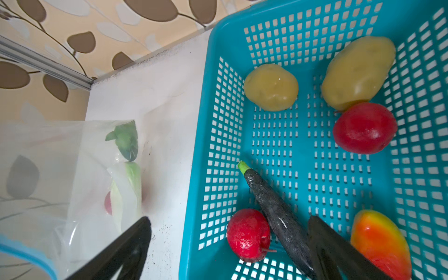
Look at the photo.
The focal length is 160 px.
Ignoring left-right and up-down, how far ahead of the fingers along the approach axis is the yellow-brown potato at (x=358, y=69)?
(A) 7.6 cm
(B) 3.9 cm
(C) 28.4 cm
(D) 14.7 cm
(D) 14.7 cm
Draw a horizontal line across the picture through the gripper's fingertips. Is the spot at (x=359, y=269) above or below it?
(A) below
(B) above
(A) below
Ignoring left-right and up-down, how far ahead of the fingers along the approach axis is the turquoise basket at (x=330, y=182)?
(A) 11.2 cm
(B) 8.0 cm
(A) 11.2 cm
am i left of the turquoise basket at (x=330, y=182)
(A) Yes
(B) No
(A) Yes
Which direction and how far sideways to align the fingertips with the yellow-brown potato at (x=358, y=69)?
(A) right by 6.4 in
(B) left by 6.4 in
(A) right by 6.4 in
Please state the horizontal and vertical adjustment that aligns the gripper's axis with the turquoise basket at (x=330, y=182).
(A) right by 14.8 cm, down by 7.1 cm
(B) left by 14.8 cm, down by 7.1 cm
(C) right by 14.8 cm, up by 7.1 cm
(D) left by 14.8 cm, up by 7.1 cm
(A) right by 14.8 cm, down by 7.1 cm
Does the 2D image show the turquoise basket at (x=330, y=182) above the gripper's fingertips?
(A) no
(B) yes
(B) yes
